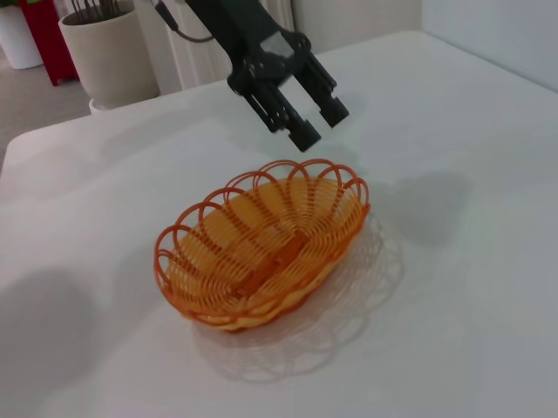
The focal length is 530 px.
Which one is less deep in the scene, the pale plant pot @ (105, 48) or the point at (270, 240)? Reply in plain English.
The point at (270, 240), I think.
How far is the point at (67, 205) from me, looking through this camera? Reply in plain English.
52.2 centimeters.
how much further is the point at (87, 229) than the point at (445, 216) from the cam
Reply in plain English.
Roughly 6.4 centimeters.
whats closer to the camera the point at (468, 15) or the point at (23, 261)
Reply in plain English.
The point at (23, 261) is closer.
At what distance from the camera does the point at (543, 350) appear? Reply in plain English.
That's 30.3 centimeters.
need distance the point at (270, 240) to the pale plant pot @ (105, 48)
Reply in plain English.
roughly 113.1 centimeters
how far between the point at (87, 229) and the point at (445, 216)
Reply in plain English.
Around 31.0 centimeters.
